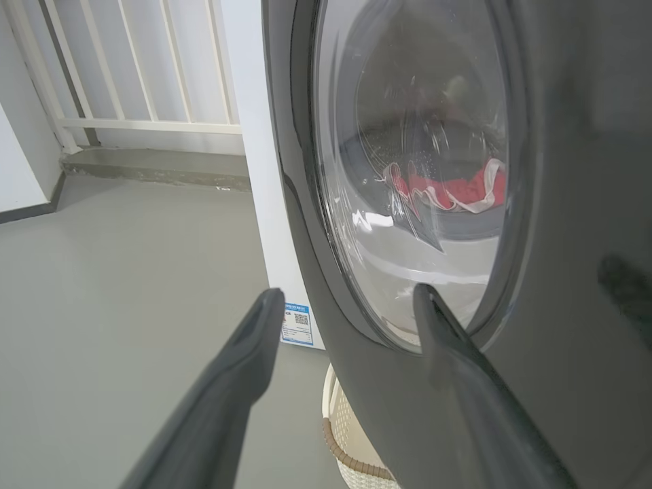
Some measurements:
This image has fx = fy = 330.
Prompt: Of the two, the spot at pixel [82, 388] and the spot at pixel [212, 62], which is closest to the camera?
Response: The spot at pixel [82, 388].

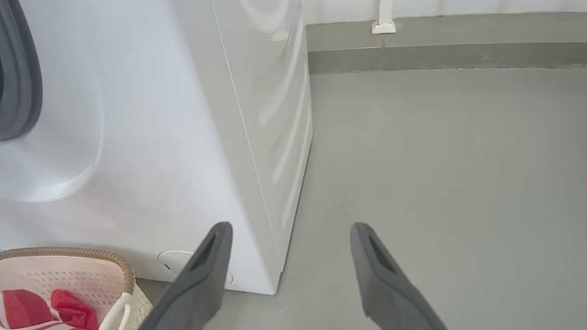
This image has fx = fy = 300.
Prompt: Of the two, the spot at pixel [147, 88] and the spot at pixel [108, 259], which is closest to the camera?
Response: The spot at pixel [147, 88].

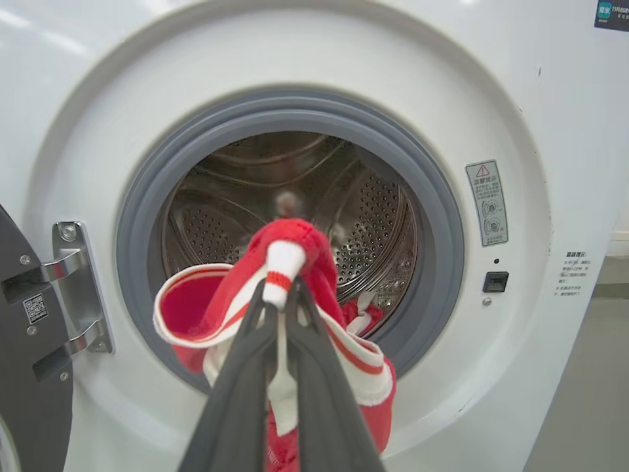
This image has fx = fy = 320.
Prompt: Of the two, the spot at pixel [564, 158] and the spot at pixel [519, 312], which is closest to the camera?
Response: The spot at pixel [564, 158].

